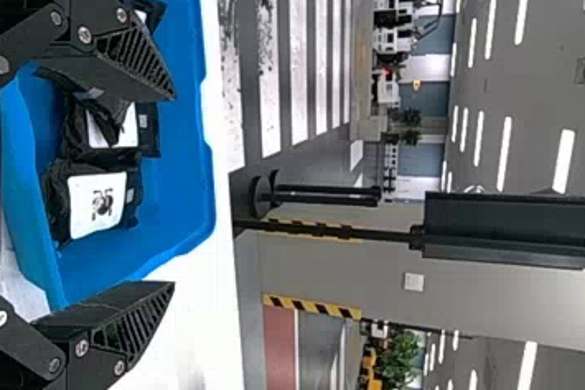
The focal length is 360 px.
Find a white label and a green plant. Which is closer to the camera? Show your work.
White label: at (98, 190), depth ≈ 33.8 cm
Green plant: at (396, 366), depth ≈ 1029.1 cm
Depths: 33.8 < 1029.1
Closer: white label
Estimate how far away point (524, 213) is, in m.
1.578
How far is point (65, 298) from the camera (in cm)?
29.1
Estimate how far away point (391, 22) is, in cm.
863.5
